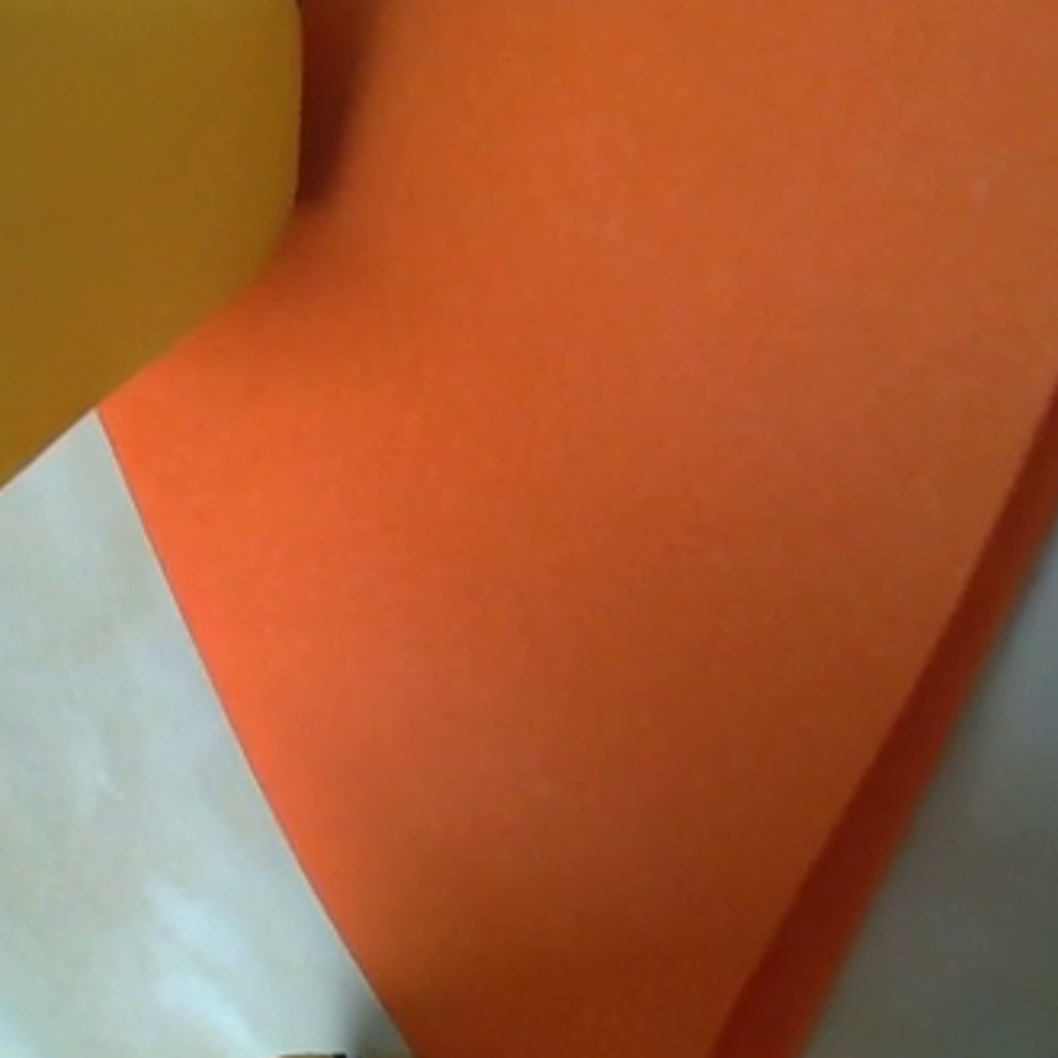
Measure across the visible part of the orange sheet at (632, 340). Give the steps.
True size ≈ 4.2 cm
Endpoints: (313, 187), (1041, 537)
Apparent size = √((1041 − 313)² + (537 − 187)²) = 808 px
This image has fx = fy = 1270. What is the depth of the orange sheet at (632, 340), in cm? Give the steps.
Depth = focal length × true size ÷ apparent size = 1270 × 4.2 ÷ 808 = 6.6 cm
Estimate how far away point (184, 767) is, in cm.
9.6
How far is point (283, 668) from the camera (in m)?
0.084
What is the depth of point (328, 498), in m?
0.077
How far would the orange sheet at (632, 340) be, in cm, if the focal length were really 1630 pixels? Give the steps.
Depth = focal length × true size ÷ apparent size = 1630 × 4.2 ÷ 808 = 8.5 cm
